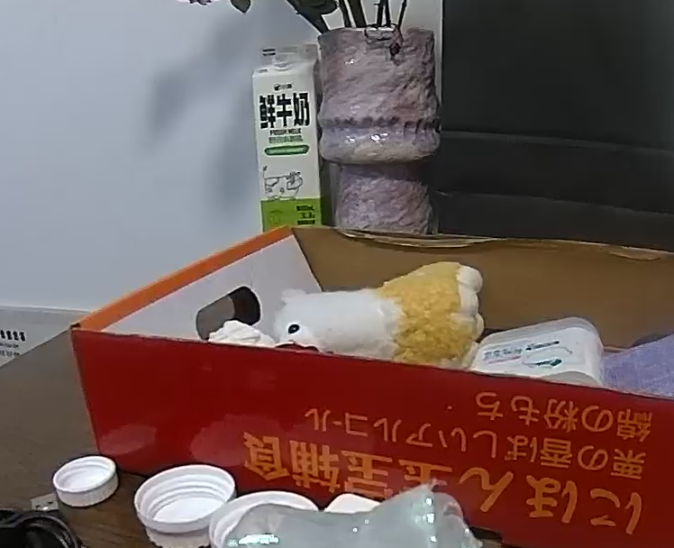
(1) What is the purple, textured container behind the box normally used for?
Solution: Holding flowers
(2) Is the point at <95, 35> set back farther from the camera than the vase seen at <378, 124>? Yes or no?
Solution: Yes
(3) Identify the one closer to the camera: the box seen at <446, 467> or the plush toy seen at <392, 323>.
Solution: The box
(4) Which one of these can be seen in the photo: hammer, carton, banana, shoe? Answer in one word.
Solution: Carton
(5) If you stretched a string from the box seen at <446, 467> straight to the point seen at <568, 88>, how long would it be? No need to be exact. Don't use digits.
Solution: Fifty centimetres
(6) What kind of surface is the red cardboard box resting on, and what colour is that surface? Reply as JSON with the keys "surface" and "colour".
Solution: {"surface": "table", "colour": "brown"}
